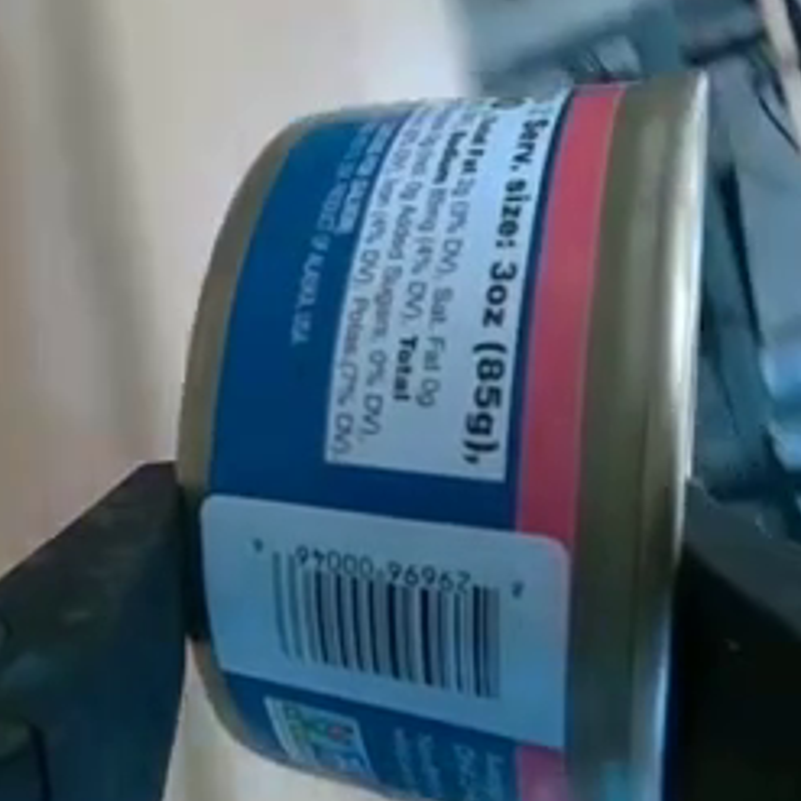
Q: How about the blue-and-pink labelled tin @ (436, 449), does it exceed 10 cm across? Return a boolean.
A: False
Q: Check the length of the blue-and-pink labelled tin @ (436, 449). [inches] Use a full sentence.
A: Taking its longest dimension, the blue-and-pink labelled tin @ (436, 449) measures about 2.6 in.
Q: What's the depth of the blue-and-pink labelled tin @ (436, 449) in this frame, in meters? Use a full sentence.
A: Looking through the camera, the blue-and-pink labelled tin @ (436, 449) is about 0.085 m away.
